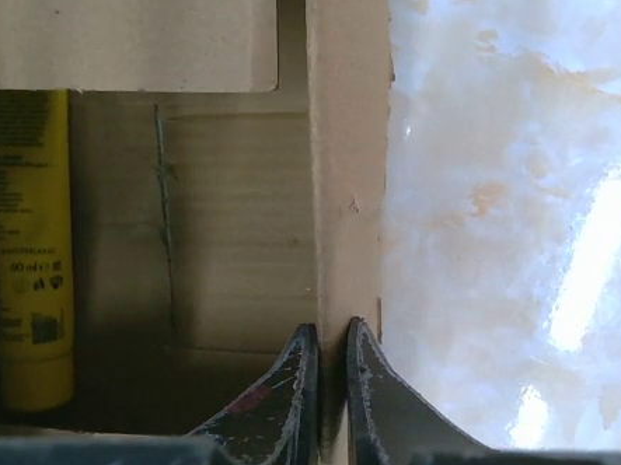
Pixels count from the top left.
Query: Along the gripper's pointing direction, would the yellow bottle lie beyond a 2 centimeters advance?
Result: yes
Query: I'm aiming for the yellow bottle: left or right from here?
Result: I'm going with left.
